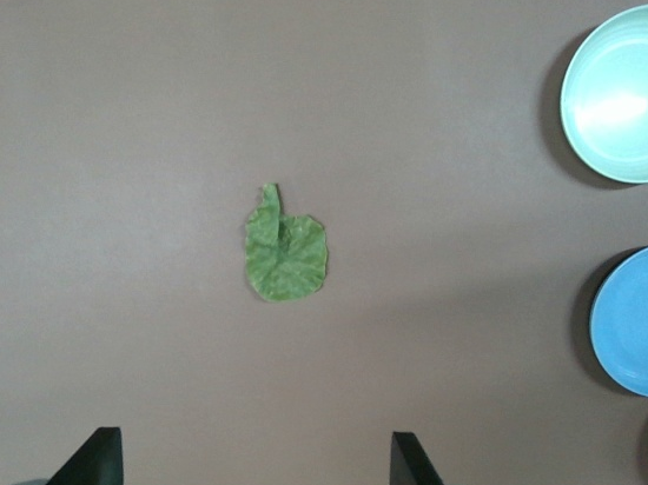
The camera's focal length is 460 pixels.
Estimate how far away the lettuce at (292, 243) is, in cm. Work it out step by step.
True span ~ 10.0 cm
Opposite edges: (245, 243), (325, 243)
Apparent span = 325 - 245 = 80 px
Depth = focal length * true span / apparent span = 460 * 10.0 / 80 = 57.5 cm
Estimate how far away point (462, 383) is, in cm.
58.4
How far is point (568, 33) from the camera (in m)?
0.542
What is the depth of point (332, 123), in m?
0.556
